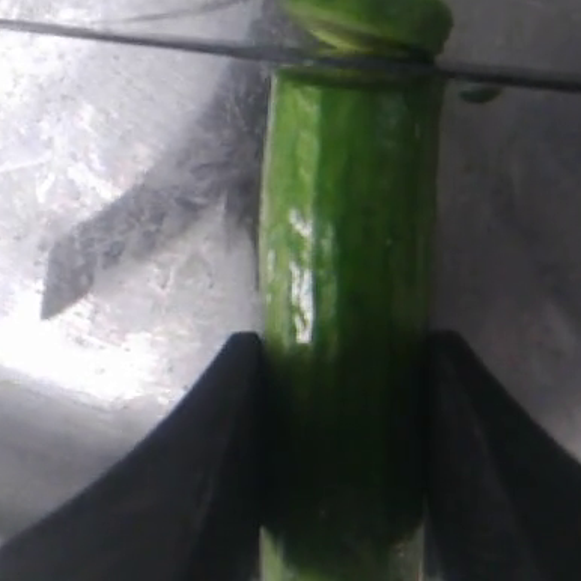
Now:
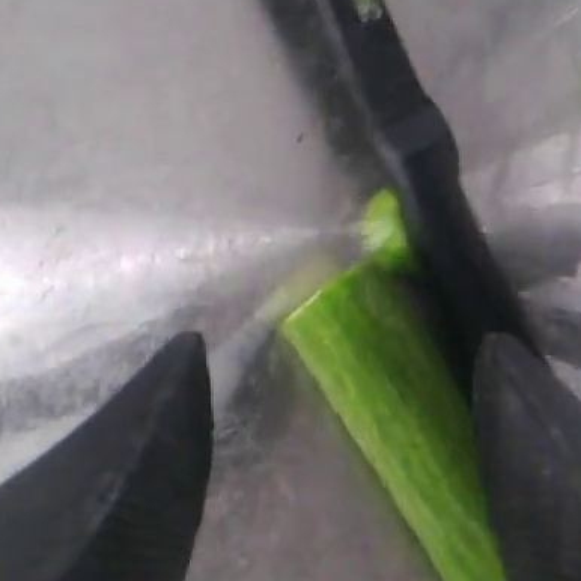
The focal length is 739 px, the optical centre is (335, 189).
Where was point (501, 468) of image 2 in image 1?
on the gripper
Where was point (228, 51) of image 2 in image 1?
out of view
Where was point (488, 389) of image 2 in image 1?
on the gripper
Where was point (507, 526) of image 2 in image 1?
on the gripper
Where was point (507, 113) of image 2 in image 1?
out of view
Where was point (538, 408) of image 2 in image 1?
on the gripper
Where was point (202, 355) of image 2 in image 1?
on the gripper
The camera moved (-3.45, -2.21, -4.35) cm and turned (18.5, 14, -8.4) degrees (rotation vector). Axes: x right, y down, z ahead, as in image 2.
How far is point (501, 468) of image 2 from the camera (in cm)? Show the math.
Same point in image 1: it moves with the camera, so can't triangulate
Estimated depth ≈ 10.4 cm
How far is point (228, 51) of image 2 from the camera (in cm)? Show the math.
Same point in image 1: out of view, so can't triangulate
Estimated depth ≈ 17.3 cm
